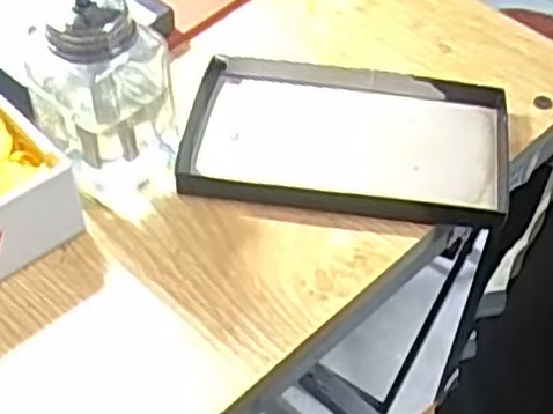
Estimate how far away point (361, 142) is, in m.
0.44
